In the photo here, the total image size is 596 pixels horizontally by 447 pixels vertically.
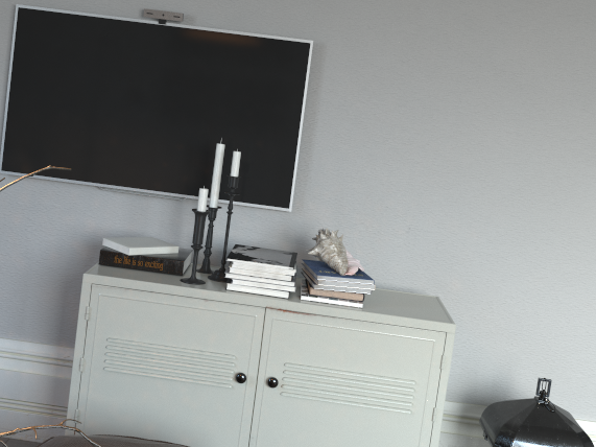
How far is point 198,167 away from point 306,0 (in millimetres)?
702

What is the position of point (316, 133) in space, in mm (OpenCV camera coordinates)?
(66, -322, 3287)

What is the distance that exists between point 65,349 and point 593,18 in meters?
2.22

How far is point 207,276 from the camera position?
3053mm

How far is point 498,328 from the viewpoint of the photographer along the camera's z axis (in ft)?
11.1

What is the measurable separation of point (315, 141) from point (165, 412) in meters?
1.07

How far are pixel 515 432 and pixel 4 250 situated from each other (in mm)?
1872

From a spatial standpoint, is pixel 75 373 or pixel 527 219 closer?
pixel 75 373

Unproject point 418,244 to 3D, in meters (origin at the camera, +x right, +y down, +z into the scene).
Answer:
(0.43, 0.07, 3.34)

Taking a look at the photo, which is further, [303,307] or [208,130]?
[208,130]

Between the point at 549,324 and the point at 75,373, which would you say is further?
the point at 549,324

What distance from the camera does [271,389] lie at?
2885mm

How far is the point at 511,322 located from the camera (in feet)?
11.1

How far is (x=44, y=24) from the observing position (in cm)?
321

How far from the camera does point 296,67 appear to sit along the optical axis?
10.6 ft

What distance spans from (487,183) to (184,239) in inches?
43.4

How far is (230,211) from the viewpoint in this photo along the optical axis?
3000 mm

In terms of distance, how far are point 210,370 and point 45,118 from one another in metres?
1.10

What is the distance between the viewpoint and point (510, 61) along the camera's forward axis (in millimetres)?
3241

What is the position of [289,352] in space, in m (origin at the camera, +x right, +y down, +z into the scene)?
(-0.03, 0.39, 2.87)

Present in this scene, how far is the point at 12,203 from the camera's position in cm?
334
